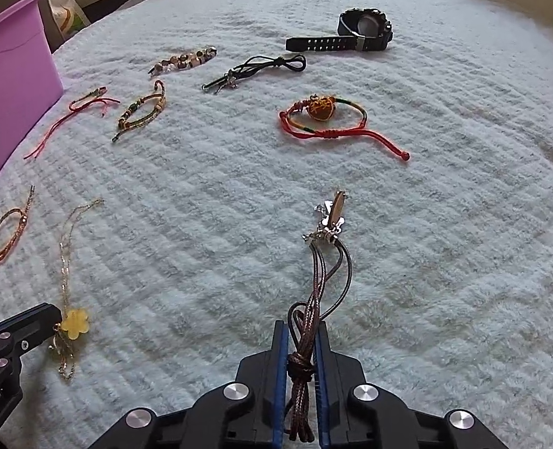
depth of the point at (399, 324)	13.7 centimetres
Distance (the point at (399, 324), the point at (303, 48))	31.0 centimetres
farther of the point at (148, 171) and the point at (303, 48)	the point at (303, 48)
